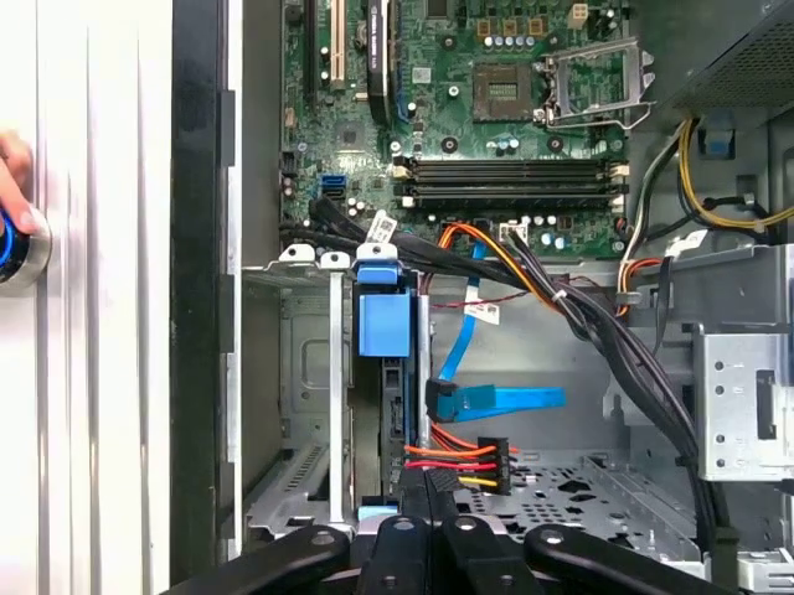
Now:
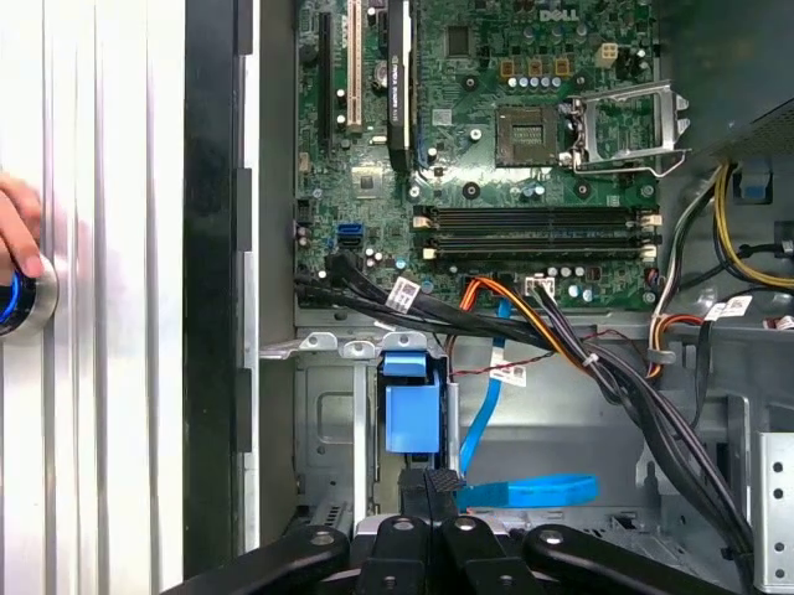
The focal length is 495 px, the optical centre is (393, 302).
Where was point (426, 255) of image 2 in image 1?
[405, 203]
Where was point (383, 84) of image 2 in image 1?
[365, 41]
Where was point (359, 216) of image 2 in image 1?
[342, 168]
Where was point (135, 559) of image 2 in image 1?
[126, 504]
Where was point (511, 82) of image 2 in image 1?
[487, 41]
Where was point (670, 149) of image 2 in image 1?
[636, 102]
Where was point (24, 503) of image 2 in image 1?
[17, 450]
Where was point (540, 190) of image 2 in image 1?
[515, 143]
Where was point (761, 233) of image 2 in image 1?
[725, 189]
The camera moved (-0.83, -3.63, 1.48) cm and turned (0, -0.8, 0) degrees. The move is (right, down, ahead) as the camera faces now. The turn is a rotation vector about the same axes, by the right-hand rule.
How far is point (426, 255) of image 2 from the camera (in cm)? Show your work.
In image 1: (405, 203)
Lens distortion: small
With the camera's turn undone = (405, 203) rotated by (0, 0.8, 0) degrees = (412, 203)
Parallax in y = 203 − 255 = -52 px
Pixels from centre = 203 − 302 = -99 px
Depth = (focal length × move down − pixels from centre × move ahead) ÷ parallax = (495 × (-3.63) − (-99) × 1.48) ÷ (-52) = (-1796.85 − (-146.52)) ÷ (-52) = -1650.33 ÷ (-52) = 31.7 cm
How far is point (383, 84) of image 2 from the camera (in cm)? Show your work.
In image 1: (365, 41)
Lens distortion: small
With the camera's turn undone = (365, 41) rotated by (0, 0.8, 0) degrees = (372, 41)
Parallax in y = 41 − 84 = -43 px
Pixels from centre = 41 − 302 = -261 px
Depth = (focal length × move down − pixels from centre × move ahead) ÷ parallax = (495 × (-3.63) − (-261) × 1.48) ÷ (-43) = (-1796.85 − (-386.28)) ÷ (-43) = -1410.57 ÷ (-43) = 32.8 cm
